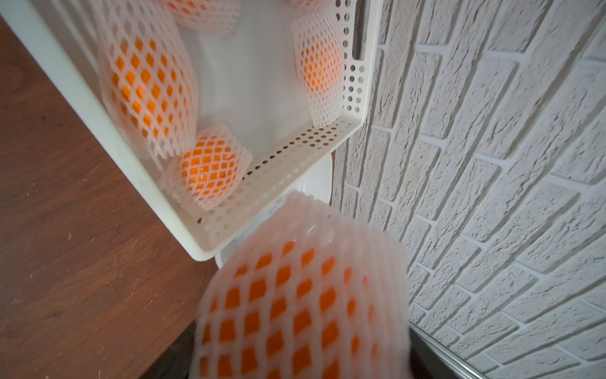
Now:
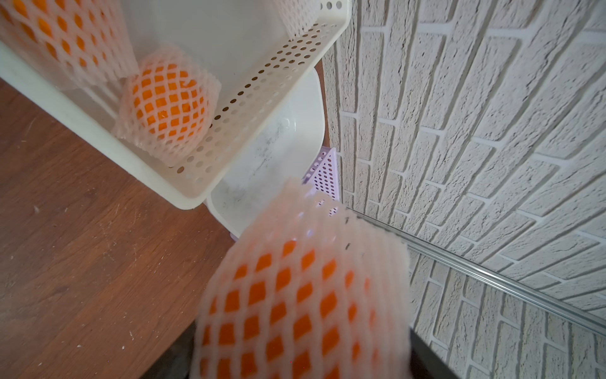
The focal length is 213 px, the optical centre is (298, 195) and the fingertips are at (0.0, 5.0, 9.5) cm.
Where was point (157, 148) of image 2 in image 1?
[189, 202]
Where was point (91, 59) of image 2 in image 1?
[169, 141]
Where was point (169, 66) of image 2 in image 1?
[218, 142]
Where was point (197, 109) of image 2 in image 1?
[230, 176]
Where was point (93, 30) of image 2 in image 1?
[177, 122]
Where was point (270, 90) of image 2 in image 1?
[291, 166]
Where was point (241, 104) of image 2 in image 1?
[264, 172]
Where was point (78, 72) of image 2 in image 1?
[156, 149]
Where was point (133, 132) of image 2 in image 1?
[174, 186]
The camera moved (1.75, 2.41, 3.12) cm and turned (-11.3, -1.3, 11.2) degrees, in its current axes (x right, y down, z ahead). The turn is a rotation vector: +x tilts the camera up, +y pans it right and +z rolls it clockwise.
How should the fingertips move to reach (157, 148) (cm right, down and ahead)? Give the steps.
In image 1: (189, 202)
Lens distortion: small
Corrected for the turn = (189, 202) rotated by (11.3, 1.3, -11.2) degrees = (194, 181)
Shift in x = 194 − 157 = 37 px
Pixels from centre = 194 − 298 = -104 px
Depth = (focal length × move right − pixels from centre × move ahead) / shift = (213 × 1.75 − (-104) × 3.12) / 37 = (372.75 − (-324.48)) / 37 = 697.23 / 37 = 18.8 cm
Right of the camera ≈ -12.5 cm
Down from the camera ≈ -3.9 cm
Offset = (right, down, depth) − fingertips = (-12.5, -3.9, 18.8) − (0.0, 5.0, 9.5) = (-12.5, -8.9, 9.3) cm
Between the fingers? no
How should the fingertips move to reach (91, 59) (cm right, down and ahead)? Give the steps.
In image 1: (169, 141)
Lens distortion: small
Corrected for the turn = (169, 141) rotated by (11.3, 1.3, -11.2) degrees = (155, 123)
Shift in x = 155 − 91 = 64 px
Pixels from centre = 155 − 298 = -143 px
Depth = (focal length × move right − pixels from centre × move ahead) / shift = (213 × 1.75 − (-143) × 3.12) / 64 = (372.75 − (-446.16)) / 64 = 818.91 / 64 = 12.8 cm
Right of the camera ≈ -12.5 cm
Down from the camera ≈ -7.7 cm
Offset = (right, down, depth) − fingertips = (-12.5, -7.7, 12.8) − (0.0, 5.0, 9.5) = (-12.5, -12.7, 3.3) cm
Between the fingers? no
